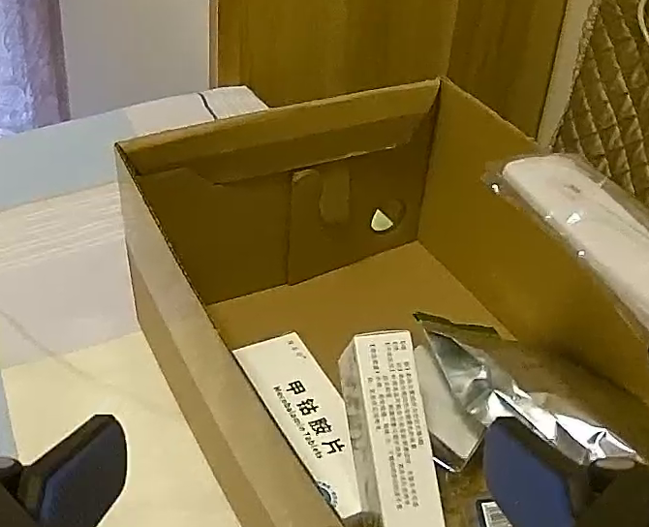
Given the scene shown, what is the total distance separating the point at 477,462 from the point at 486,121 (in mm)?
195

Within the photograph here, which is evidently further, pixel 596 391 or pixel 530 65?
pixel 530 65

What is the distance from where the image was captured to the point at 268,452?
0.241 metres

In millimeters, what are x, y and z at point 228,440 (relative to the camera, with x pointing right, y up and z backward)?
(-39, -73, -289)

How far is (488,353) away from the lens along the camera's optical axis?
1.113 feet

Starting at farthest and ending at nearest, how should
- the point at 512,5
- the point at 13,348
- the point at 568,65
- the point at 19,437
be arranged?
1. the point at 568,65
2. the point at 512,5
3. the point at 13,348
4. the point at 19,437

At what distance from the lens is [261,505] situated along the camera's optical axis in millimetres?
277

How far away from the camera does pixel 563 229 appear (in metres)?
0.248

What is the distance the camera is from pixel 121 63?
0.983 meters

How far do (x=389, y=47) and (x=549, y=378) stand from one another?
540 mm

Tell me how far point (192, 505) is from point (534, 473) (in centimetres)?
26.1

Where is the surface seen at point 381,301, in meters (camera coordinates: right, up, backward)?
(0.037, -0.025, -0.467)

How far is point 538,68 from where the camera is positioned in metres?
0.933

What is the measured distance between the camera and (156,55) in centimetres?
83.3

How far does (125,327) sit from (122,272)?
2.09 inches

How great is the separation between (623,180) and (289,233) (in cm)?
52.1

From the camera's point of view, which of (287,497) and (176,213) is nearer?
(287,497)

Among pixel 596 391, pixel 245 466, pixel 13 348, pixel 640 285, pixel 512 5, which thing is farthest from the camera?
pixel 512 5

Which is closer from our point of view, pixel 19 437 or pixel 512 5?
pixel 19 437

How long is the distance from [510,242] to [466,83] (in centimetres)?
50.5

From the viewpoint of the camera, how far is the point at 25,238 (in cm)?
49.4

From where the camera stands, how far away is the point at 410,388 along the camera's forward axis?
30.3 centimetres

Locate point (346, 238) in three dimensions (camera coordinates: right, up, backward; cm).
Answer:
(1.4, 1.6, -47.5)
